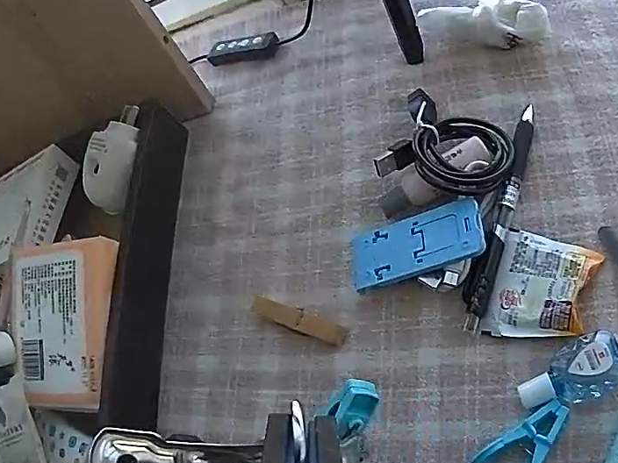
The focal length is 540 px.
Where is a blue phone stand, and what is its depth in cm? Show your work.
Pixel: (419, 244)
Edges: (350, 269), (482, 223)
Span in the image = √((482 − 350)² + (269 − 223)²) = 140 px
Real span ≈ 8.0 cm
Distance = focal length × real span ÷ span in the image = 540 × 8.0 ÷ 140 = 30.9 cm
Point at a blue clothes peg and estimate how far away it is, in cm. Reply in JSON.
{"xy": [544, 425], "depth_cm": 24.0}
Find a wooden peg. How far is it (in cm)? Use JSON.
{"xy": [300, 321], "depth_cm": 31.1}
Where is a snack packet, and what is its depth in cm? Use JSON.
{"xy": [542, 288], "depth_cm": 26.1}
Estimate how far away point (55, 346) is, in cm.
32.8
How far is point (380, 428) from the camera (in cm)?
28.1
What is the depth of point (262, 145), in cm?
39.1
